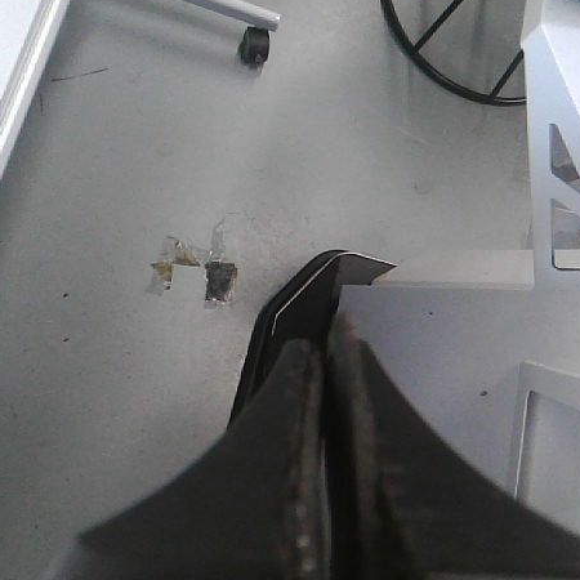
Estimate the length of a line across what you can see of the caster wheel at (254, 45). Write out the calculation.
Real size ≈ 6.6 cm
Edges: (250, 65), (259, 29)
Size in the image = √((259 - 250)² + (65 - 29)²) = 37 px
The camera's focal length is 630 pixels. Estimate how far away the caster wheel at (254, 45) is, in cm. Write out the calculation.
Distance = focal length × real size / size in the image = 630 × 6.6 / 37 = 112.4 cm
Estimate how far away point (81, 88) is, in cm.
104.9
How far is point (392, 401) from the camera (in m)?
0.10
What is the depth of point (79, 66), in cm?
105.6
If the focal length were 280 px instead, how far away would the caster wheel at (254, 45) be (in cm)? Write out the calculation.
Distance = focal length × real size / size in the image = 280 × 6.6 / 37 = 49.9 cm
